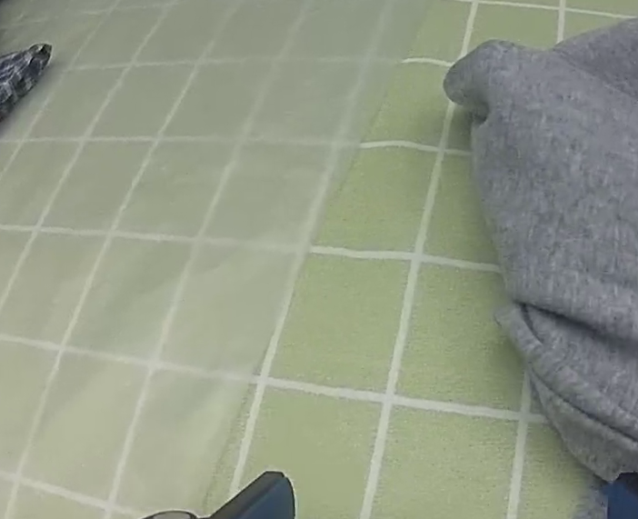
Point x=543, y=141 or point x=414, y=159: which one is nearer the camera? point x=543, y=141
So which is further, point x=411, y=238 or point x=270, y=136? point x=270, y=136
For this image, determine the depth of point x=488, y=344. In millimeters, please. 194
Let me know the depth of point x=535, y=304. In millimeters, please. 166
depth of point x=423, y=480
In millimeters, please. 175
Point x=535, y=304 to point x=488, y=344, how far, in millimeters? 31
